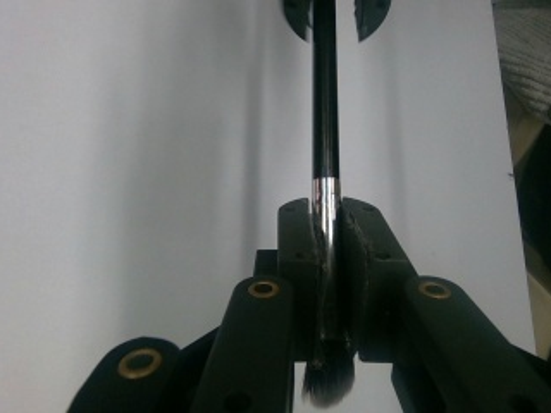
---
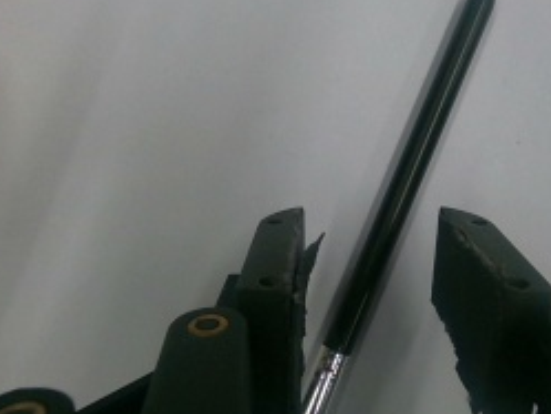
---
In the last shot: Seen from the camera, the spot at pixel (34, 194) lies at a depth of 14.0 centimetres.
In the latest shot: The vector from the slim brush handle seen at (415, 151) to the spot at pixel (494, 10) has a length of 4.6 centimetres.
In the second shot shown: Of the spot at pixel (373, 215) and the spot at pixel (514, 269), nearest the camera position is the spot at pixel (514, 269).
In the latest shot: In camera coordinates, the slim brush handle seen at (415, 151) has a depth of 12.3 centimetres.
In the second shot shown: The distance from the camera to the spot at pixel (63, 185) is 13.9 centimetres.
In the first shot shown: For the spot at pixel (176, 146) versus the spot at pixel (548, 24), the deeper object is the spot at pixel (548, 24).
